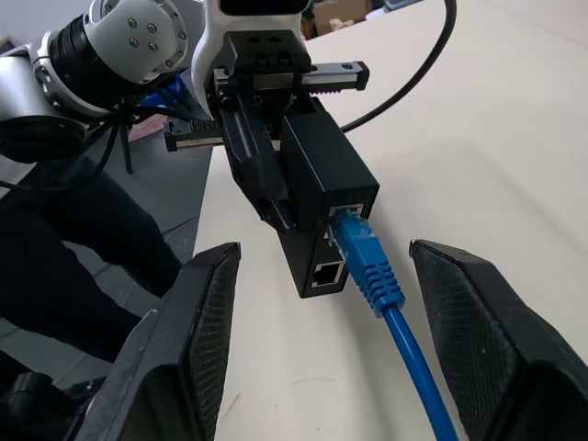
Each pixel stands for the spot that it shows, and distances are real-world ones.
distance the spot at pixel x=380, y=254 to the spot at pixel x=503, y=320: 0.043 meters
spatial distance the spot at pixel x=450, y=271 to the spot at pixel x=386, y=414: 0.122 meters
camera-to-spot at pixel x=450, y=271 distance: 0.080 meters
closer to camera (the spot at pixel x=380, y=254 vs the spot at pixel x=308, y=325): the spot at pixel x=380, y=254
additional distance the spot at pixel x=220, y=89 beyond the spot at pixel x=503, y=320: 0.086 meters
nearer item, the spot at pixel x=281, y=188 vs the spot at pixel x=386, y=414: the spot at pixel x=281, y=188
true distance the spot at pixel x=308, y=325 to the spot at pixel x=281, y=188: 0.115 meters
